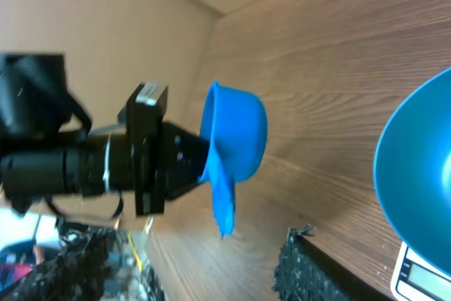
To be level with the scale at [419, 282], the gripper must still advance 12.1 cm.
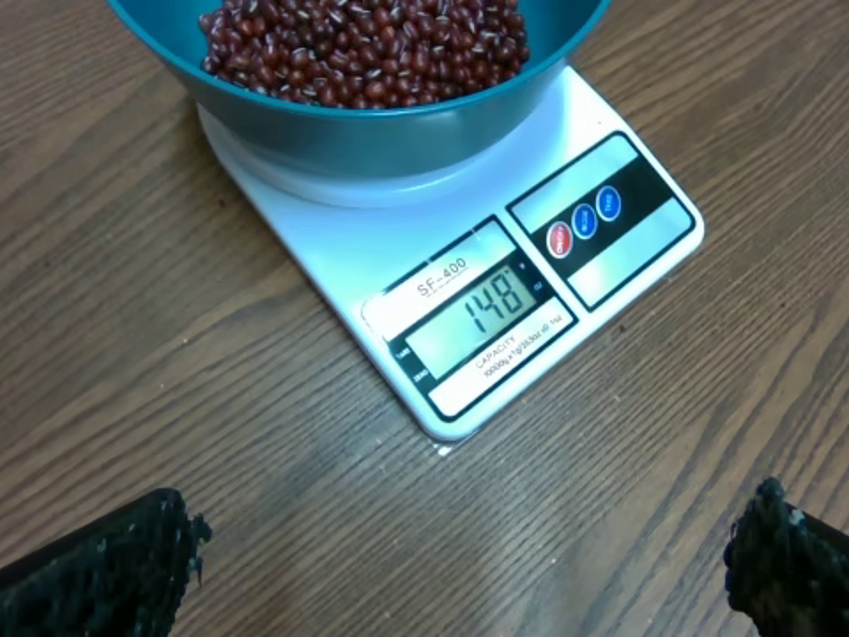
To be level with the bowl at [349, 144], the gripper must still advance 10.4 cm.
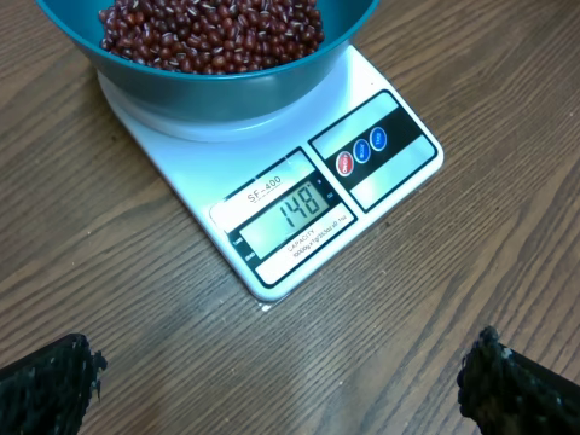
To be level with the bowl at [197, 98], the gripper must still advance 10.4 cm.
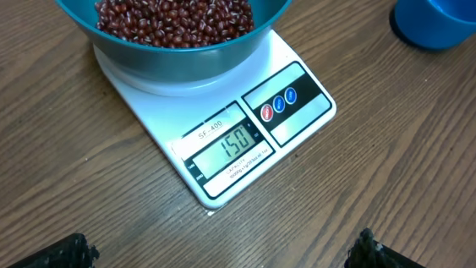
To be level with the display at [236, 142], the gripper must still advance 13.6 cm.
